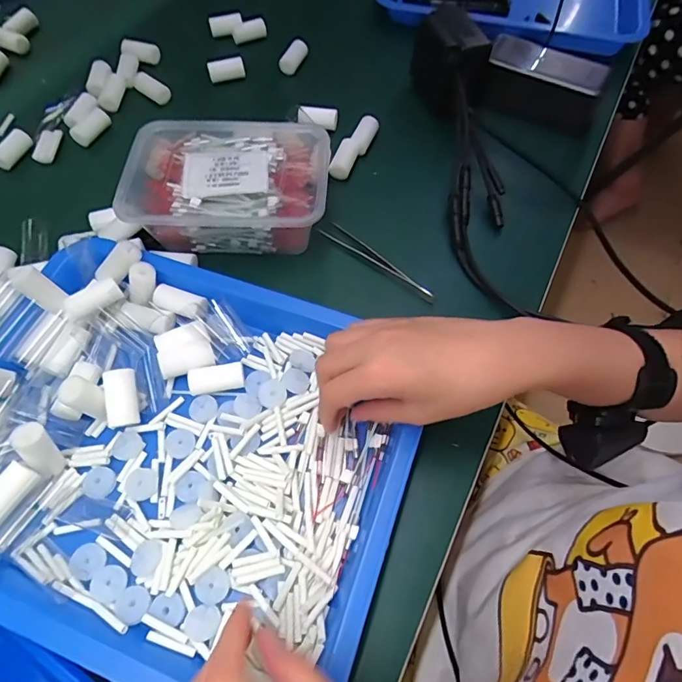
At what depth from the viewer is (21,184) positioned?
0.477 metres

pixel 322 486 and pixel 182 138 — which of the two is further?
pixel 182 138

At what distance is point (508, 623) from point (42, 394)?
15.90 inches

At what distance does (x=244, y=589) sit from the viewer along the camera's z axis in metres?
0.292

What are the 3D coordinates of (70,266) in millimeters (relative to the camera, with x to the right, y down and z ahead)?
(-223, -61, 381)

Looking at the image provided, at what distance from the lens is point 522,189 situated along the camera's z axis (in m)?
0.448

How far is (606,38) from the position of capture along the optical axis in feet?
1.800

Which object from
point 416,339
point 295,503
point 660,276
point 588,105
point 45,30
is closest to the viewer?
point 416,339

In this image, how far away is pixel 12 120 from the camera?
0.514 m

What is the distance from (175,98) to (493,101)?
35.8cm

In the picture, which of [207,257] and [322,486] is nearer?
[322,486]

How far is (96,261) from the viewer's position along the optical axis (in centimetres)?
39.1

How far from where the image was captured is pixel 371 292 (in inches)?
16.72

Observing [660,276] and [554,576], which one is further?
[660,276]

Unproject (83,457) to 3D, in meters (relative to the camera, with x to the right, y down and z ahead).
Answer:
(-0.186, 0.084, 0.334)

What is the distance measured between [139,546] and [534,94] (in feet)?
1.786

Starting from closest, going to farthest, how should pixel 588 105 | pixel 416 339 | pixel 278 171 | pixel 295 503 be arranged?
1. pixel 416 339
2. pixel 295 503
3. pixel 278 171
4. pixel 588 105

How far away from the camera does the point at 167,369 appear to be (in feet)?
1.166

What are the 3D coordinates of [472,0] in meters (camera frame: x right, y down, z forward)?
(0.168, -0.434, 0.589)

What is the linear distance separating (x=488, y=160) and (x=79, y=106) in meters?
0.442

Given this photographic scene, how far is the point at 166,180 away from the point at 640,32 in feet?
1.971

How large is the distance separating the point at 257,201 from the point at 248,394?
6.35 inches

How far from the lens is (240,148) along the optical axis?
41.3cm
